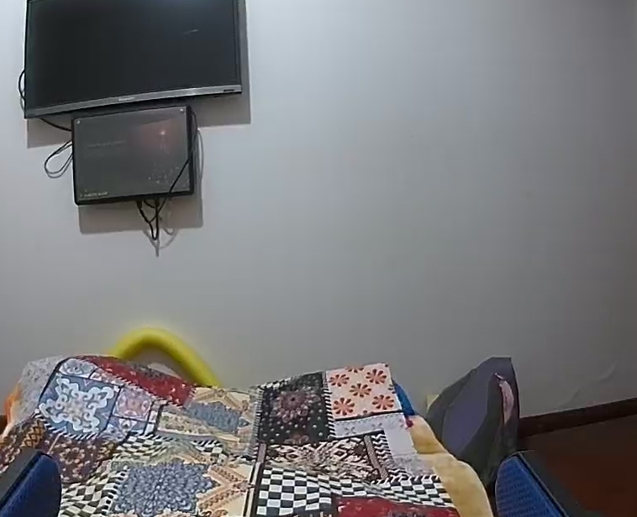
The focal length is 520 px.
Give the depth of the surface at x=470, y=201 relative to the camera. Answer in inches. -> 68.8
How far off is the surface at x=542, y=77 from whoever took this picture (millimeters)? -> 1742
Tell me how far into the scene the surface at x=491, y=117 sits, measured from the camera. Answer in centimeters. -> 173.0
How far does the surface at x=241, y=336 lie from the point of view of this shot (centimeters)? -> 169.8
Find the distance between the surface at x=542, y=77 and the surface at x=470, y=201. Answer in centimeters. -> 57.9
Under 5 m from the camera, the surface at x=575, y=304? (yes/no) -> Yes.
